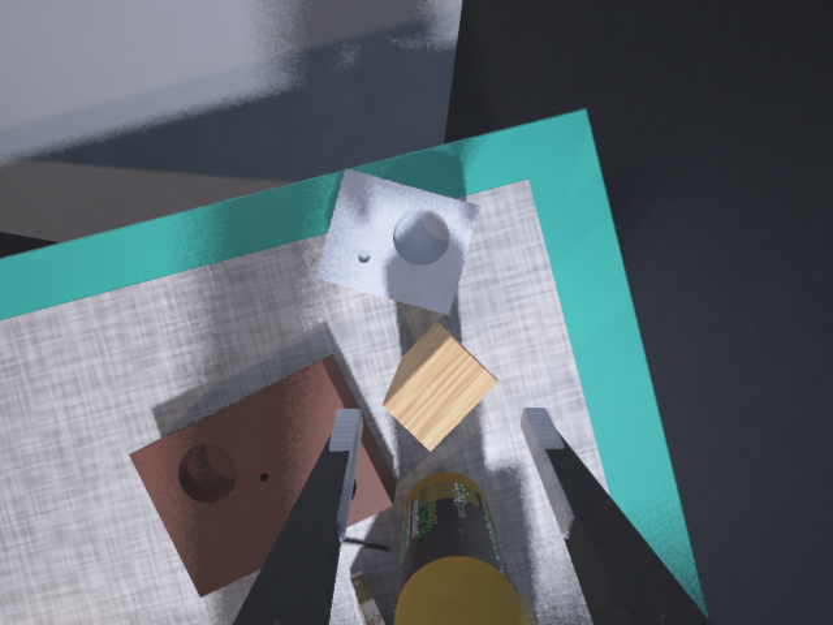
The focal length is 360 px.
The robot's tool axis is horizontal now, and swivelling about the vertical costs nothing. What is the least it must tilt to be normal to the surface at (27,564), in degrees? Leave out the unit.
90
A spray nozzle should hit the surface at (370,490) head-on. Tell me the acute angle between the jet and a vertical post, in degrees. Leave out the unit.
0
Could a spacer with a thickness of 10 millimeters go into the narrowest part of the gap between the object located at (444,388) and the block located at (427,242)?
No.
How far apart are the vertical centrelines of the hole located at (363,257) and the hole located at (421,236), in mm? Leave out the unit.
36
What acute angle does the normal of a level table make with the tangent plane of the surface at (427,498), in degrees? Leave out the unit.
0
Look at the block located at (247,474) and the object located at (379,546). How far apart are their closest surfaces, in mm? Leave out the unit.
15
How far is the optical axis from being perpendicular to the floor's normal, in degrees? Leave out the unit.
89
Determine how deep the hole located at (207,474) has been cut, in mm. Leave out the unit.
9
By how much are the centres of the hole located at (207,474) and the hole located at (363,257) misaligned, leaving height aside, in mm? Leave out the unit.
181
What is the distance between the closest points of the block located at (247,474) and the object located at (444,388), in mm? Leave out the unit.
45
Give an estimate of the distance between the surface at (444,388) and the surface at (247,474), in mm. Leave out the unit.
181
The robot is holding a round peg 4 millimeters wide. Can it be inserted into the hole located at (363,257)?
Yes.
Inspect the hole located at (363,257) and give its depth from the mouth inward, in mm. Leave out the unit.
5
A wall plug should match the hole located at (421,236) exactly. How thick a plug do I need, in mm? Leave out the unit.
34
